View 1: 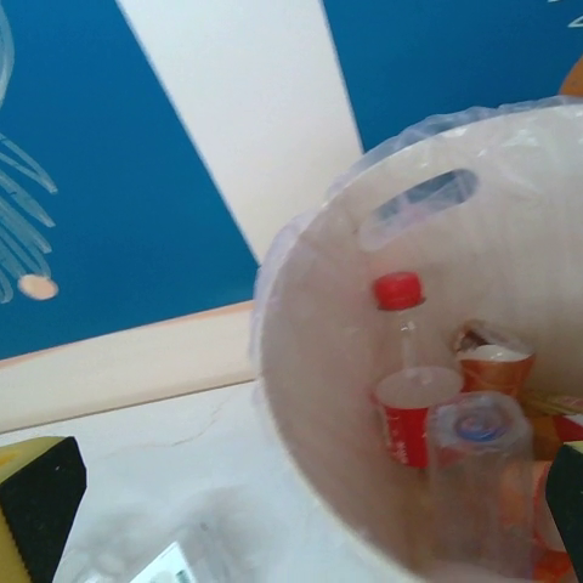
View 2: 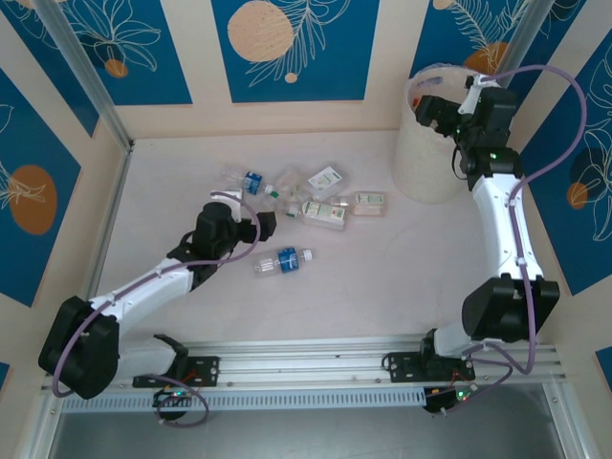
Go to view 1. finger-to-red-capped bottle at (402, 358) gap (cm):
24
